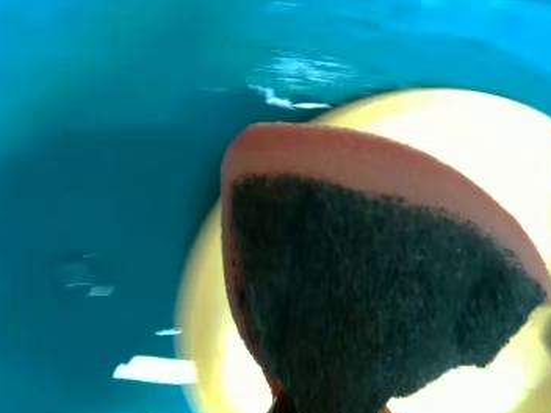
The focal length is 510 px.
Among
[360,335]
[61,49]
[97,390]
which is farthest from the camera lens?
[97,390]

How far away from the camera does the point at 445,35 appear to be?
0.610 ft

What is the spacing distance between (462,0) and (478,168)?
0.206ft

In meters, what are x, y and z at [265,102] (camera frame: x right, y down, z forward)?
(-0.003, -0.038, 0.188)

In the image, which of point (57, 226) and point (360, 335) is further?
point (57, 226)

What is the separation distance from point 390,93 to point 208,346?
121mm

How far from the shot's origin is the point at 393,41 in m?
0.185

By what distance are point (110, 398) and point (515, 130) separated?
198 mm

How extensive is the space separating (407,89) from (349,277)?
5.47 inches

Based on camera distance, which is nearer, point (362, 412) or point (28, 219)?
point (362, 412)

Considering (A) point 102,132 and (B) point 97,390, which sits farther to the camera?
(B) point 97,390

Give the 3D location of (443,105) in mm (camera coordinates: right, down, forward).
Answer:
(63, -38, 187)

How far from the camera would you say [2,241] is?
0.195m

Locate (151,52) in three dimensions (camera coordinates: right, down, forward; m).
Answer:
(-0.042, -0.052, 0.180)

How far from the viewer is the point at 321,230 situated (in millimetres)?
69

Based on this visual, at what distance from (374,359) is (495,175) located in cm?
15.5

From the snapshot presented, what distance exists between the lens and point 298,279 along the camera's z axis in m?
0.070

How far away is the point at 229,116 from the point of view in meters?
0.189

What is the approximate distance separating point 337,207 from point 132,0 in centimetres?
13.8

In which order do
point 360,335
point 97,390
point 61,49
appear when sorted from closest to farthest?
point 360,335 < point 61,49 < point 97,390

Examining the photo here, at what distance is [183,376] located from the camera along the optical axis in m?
0.217

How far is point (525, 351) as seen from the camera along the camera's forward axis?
22.7cm

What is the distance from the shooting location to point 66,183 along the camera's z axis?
7.51 inches
